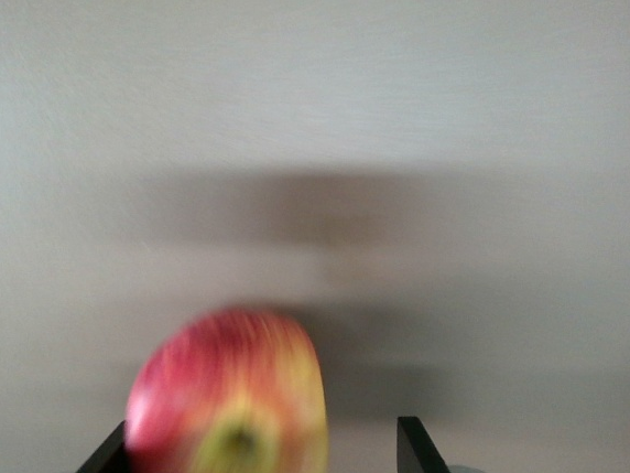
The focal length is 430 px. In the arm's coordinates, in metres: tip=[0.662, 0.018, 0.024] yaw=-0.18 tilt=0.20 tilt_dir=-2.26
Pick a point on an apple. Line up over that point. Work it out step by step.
Apple: pixel (227, 443)
Spot straight below the gripper: (274, 428)
Offset right in the image ≈ -0.008 m
Offset up in the image ≈ 0.018 m (measured parallel to the ground, though from here the point appears below the landing spot)
Image right, in the arm's axes = (cos(yaw), sin(yaw)) = (cos(-0.18), sin(-0.18)) = (0.984, -0.179)
Image up, in the arm's axes = (-sin(yaw), cos(yaw)) = (0.179, 0.984)
Move = offset right × image right + offset up × image up = -0.008 × (0.984, -0.179) + 0.018 × (0.179, 0.984) = (-0.005, 0.019) m
New position = tip + move = (0.662, 0.018) + (-0.005, 0.019) = (0.657, 0.037) m
Distance to move = √((-0.005)² + 0.019²) = 0.01965 m
Lined up to begin with (within 0.02 m)? 0.01965 < 0.02, so yes
